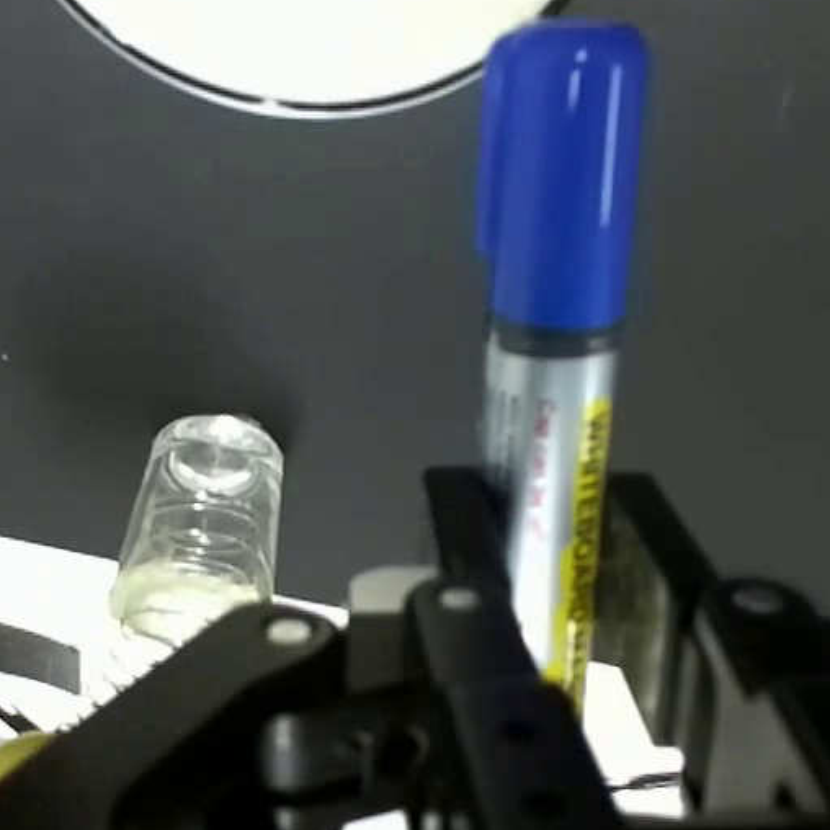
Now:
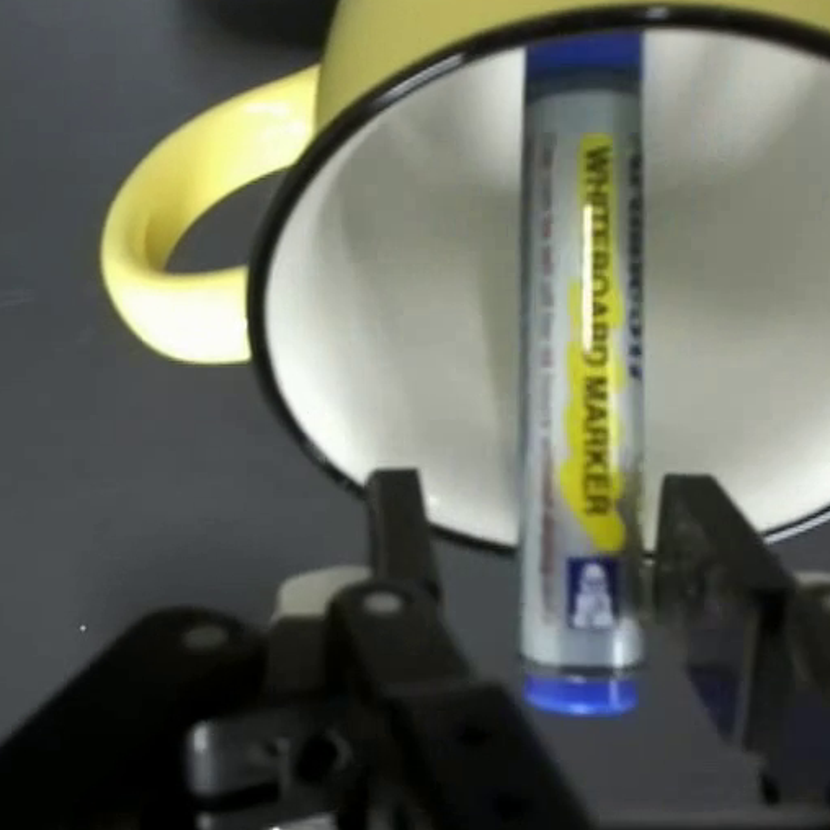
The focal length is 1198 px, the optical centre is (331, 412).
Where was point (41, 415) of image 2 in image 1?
out of view
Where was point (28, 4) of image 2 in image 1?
out of view
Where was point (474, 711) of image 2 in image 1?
on the gripper
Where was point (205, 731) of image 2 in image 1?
on the gripper
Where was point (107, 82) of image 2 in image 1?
out of view
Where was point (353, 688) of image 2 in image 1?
on the gripper
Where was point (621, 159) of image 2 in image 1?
out of view
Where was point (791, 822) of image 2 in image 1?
on the gripper
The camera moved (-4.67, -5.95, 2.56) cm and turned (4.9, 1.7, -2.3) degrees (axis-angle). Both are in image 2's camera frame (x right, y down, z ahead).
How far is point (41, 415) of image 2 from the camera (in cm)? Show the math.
Match in image 1: out of view, so can't triangulate
Depth by eye ≈ 31.6 cm
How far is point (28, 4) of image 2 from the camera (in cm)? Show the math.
Match in image 1: out of view, so can't triangulate
Depth by eye ≈ 22.7 cm
